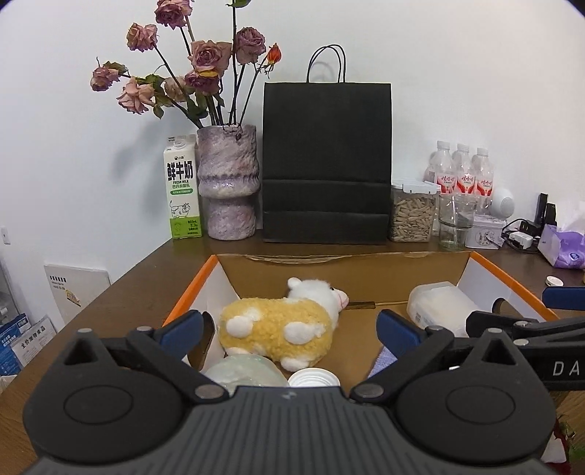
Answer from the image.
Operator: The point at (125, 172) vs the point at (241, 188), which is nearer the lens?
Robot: Going with the point at (241, 188).
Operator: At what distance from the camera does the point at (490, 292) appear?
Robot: About 0.253 m from the camera.
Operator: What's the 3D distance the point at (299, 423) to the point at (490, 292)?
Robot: I get 0.309 m.
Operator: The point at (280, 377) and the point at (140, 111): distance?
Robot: roughly 0.484 m
